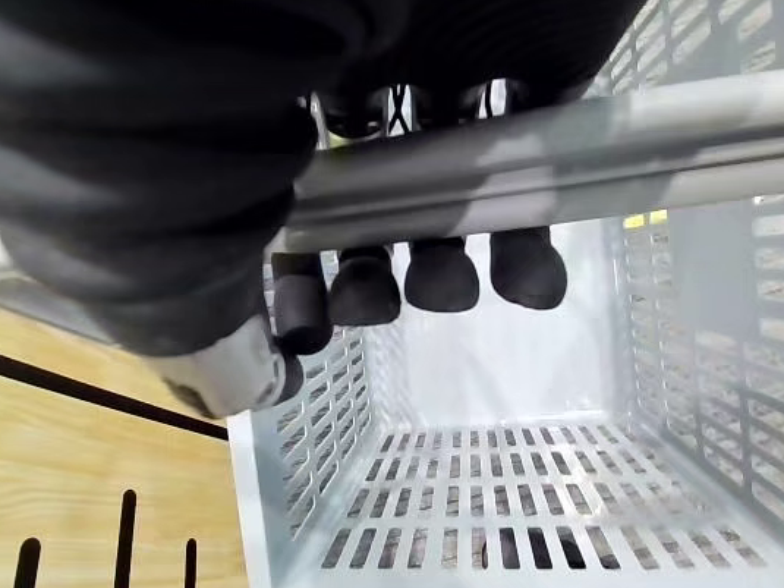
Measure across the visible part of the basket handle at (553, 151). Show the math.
Actual size ≈ 2.3 cm
Edges: (548, 109), (563, 221)
Size in the image = √((563 - 548)² + (221 - 109)²) = 113 px
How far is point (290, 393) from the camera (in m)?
0.120
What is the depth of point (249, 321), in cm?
8.1
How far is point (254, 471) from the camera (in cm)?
21.4
